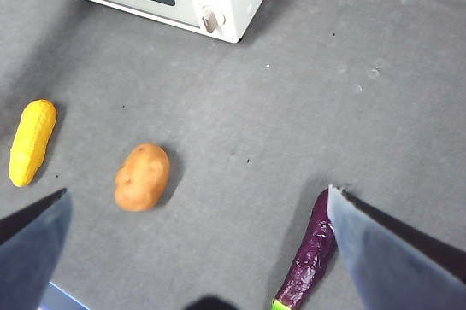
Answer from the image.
In the real world, the longest dimension of the yellow corn cob is about 0.135 meters.
The vector from the long dark purple eggplant at (309,257) to the yellow corn cob at (32,142) has a length of 0.403 meters.
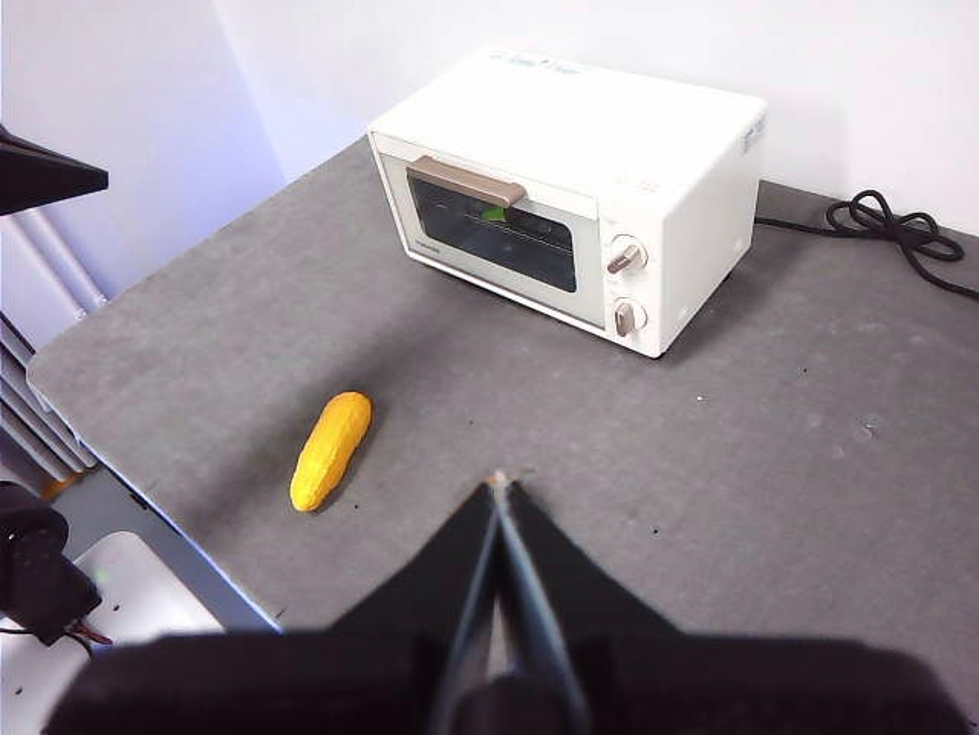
In the real world, the longest dimension of the long yellow vegetable is about 0.132 meters.
